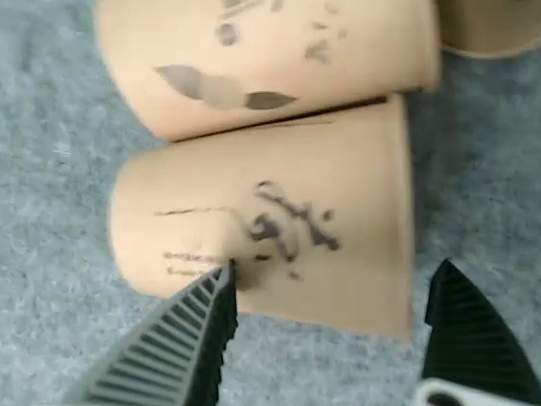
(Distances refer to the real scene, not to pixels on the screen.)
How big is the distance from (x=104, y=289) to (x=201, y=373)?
13.6cm

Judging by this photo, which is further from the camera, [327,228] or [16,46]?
[16,46]

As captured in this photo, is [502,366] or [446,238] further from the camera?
[446,238]

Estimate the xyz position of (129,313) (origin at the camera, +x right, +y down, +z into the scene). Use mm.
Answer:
(-66, 52, 210)

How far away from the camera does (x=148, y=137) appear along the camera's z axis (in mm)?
190

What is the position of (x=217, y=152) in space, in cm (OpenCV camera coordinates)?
(-1.8, -1.7, 15.1)

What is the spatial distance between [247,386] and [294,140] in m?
0.12

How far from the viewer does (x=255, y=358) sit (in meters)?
0.20

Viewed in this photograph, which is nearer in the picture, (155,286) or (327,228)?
(327,228)

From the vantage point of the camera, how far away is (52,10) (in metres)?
0.19

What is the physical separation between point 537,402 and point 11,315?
0.781 ft

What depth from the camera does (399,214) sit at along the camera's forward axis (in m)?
0.12

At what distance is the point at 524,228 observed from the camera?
0.503 feet

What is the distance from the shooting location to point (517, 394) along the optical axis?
0.08 metres

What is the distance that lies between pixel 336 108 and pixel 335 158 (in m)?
0.02

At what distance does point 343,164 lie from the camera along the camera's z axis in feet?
0.41

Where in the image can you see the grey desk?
[33,87]

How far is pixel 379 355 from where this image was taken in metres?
0.18
